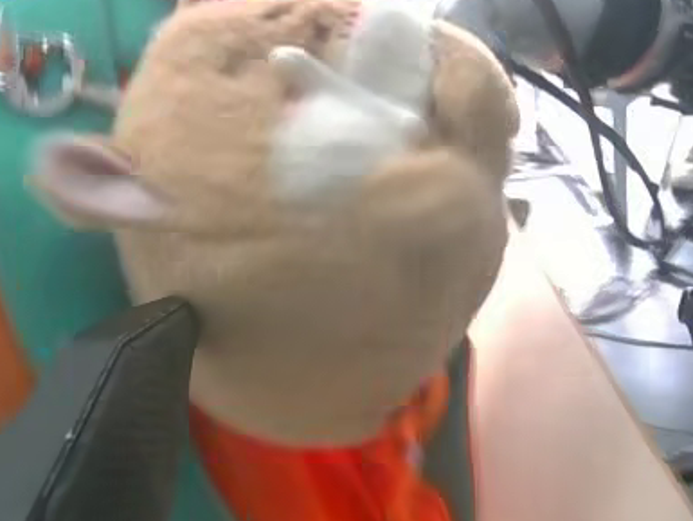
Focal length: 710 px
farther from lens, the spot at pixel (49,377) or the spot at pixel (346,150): spot at pixel (346,150)
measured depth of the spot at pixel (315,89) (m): 0.10
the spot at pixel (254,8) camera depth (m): 0.11
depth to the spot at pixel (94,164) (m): 0.10
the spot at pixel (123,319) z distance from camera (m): 0.09
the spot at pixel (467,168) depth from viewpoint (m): 0.11
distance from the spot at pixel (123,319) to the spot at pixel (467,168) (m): 0.05
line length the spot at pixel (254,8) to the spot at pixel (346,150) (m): 0.03
